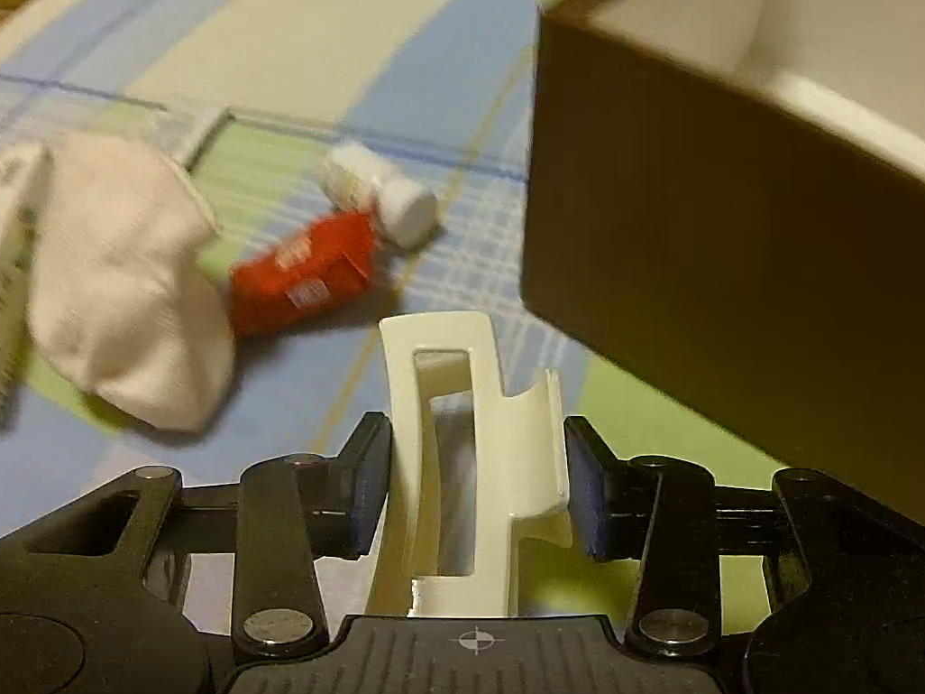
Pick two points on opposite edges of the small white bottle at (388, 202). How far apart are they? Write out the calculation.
Physical span: about 5.4 cm
Edge pixels: (324, 159), (432, 231)
Apparent span = sqrt((432 - 324)^2 + (231 - 159)^2) = 130 px
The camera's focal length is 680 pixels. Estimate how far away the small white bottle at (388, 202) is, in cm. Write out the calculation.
Depth = focal length * physical span / apparent span = 680 * 5.4 / 130 = 28.2 cm
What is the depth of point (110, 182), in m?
0.20
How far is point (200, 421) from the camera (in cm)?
21.0
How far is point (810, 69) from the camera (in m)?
0.35
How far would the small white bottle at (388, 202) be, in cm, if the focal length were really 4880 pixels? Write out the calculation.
Depth = focal length * physical span / apparent span = 4880 * 5.4 / 130 = 202.7 cm
